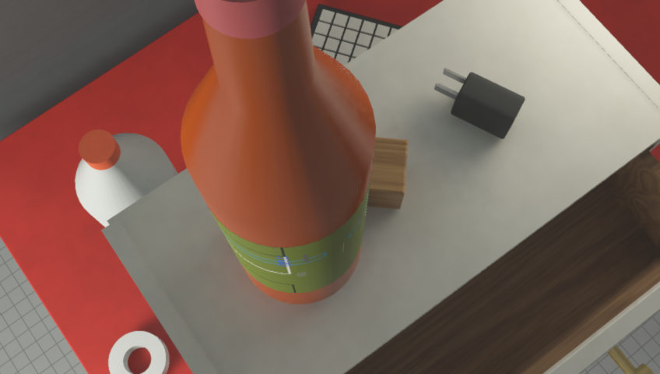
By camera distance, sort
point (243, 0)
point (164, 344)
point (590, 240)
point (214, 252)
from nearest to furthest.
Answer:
point (243, 0) < point (214, 252) < point (590, 240) < point (164, 344)

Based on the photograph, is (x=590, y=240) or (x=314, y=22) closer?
(x=590, y=240)

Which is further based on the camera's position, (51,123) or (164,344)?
(51,123)

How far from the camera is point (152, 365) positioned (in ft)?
2.742

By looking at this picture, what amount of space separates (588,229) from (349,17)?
1.683 ft

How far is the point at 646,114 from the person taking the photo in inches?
19.28

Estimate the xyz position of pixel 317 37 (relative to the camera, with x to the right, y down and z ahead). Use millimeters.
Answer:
(-17, -194, 965)

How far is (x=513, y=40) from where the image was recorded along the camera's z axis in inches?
19.98

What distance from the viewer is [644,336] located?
5.555ft

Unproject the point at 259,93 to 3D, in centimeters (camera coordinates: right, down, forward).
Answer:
(-2.1, -2.8, 22.0)

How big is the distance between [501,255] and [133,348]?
0.534 metres

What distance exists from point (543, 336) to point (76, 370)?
138.6cm

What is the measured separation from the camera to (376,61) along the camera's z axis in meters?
0.504

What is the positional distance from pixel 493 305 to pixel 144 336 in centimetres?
45.3

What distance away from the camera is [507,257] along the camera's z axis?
0.562 metres

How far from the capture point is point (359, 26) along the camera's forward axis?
970 mm

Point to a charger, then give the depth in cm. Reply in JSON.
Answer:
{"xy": [482, 103], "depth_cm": 46.3}

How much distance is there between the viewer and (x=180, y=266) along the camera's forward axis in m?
0.461
